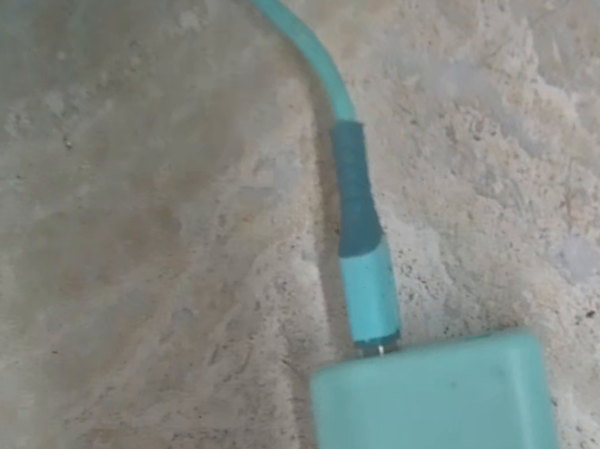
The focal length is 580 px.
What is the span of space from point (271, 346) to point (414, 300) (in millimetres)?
32

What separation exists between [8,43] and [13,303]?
5.2cm

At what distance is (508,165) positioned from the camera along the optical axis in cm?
11.1

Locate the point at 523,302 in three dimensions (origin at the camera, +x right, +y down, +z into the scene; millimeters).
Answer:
(44, 14, 108)

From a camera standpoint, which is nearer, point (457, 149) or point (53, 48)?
point (457, 149)

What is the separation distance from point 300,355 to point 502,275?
0.150ft

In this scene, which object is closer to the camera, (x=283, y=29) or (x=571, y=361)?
(x=571, y=361)

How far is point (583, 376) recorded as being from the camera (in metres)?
0.102

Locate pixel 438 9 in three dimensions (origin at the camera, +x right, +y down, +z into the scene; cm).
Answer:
(2.8, -3.9, 11.8)

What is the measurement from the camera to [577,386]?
102mm

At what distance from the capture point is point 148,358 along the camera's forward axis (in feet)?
0.453

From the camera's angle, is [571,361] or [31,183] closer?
[571,361]

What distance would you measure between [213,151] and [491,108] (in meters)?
0.058

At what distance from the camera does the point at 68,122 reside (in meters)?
0.148

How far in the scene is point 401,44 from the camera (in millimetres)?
121

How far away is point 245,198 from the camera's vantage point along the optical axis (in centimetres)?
13.2

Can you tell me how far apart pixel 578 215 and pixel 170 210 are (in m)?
0.085

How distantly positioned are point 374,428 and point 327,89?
6.5 cm

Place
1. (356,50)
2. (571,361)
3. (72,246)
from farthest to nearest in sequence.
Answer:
(72,246)
(356,50)
(571,361)

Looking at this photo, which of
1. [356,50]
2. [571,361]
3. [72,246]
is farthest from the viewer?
[72,246]

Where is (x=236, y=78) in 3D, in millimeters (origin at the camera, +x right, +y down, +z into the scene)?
(-11, -27, 134)

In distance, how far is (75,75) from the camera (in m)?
0.148

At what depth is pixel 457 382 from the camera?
8.9 centimetres
